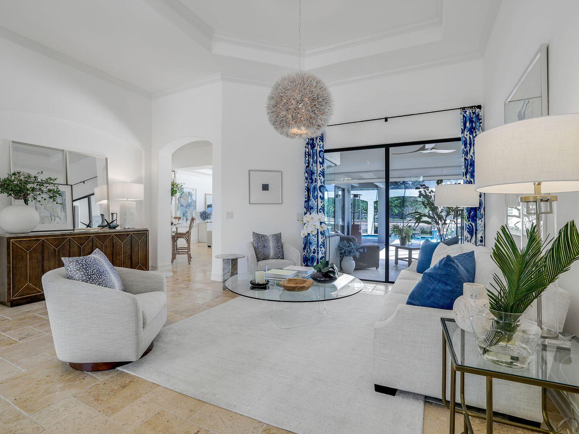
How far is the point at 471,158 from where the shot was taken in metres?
4.19

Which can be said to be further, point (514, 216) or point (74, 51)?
point (74, 51)

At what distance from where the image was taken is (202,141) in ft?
26.7

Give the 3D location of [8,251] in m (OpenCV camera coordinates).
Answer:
(-3.30, 0.41, 3.58)

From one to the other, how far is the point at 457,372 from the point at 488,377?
33.2 inches

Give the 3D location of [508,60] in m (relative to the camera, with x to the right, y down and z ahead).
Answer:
(2.12, -1.53, 2.95)

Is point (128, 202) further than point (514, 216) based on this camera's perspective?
Yes

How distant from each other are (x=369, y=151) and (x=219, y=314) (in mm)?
3461

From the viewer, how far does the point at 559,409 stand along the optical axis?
5.45 feet

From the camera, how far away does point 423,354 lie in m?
1.82

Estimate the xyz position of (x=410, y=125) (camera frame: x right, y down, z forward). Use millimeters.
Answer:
(1878, -1423, 4731)

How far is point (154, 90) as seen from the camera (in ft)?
19.2

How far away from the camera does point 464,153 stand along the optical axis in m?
4.27

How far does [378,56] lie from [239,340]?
14.0 ft

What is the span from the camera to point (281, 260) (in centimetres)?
474

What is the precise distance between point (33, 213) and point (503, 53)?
19.0 feet

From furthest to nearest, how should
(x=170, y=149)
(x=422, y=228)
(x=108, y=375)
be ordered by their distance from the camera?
(x=170, y=149)
(x=422, y=228)
(x=108, y=375)

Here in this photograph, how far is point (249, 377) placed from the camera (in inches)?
84.3

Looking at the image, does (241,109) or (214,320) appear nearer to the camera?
(214,320)

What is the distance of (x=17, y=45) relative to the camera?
407cm

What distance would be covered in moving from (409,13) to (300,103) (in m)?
2.03

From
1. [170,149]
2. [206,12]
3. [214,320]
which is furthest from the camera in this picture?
[170,149]

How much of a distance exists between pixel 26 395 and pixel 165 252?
4.20m
